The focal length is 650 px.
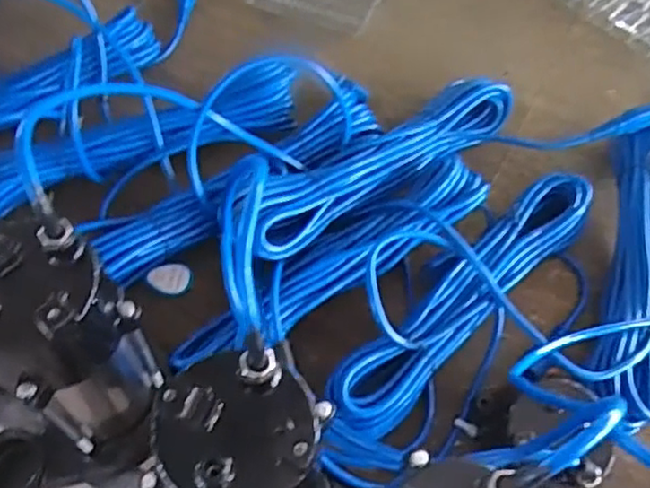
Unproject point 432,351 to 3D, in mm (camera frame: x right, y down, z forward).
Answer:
(92, 92, 566)

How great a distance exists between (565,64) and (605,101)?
0.229 ft

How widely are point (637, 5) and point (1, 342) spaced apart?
0.86m

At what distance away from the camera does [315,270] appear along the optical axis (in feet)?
1.95

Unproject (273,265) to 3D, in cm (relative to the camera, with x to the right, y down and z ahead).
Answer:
(-4.6, 1.9, 59.0)

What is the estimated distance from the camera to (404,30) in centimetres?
84.0

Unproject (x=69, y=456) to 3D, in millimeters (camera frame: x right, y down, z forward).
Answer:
(-204, 169, 515)

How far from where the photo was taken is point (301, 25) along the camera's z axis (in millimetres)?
853

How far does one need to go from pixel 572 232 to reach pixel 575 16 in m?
0.36

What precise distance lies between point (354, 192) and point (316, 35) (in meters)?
0.30

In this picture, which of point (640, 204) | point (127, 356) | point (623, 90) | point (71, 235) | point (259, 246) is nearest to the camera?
point (71, 235)

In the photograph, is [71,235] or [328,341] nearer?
[71,235]

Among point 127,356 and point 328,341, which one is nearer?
point 127,356

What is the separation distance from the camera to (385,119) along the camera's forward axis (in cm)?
75.0

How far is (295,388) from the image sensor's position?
13.89 inches

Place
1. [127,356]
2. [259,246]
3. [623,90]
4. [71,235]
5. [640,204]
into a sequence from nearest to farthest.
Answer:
[71,235] < [127,356] < [259,246] < [640,204] < [623,90]

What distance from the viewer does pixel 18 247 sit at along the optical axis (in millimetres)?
383

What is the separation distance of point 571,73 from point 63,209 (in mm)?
621

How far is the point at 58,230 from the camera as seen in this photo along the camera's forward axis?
0.37 metres

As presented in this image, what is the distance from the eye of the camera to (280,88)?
0.71m

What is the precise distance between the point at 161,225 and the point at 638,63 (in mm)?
619

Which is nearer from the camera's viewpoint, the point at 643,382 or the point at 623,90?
the point at 643,382

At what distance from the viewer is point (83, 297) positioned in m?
0.37
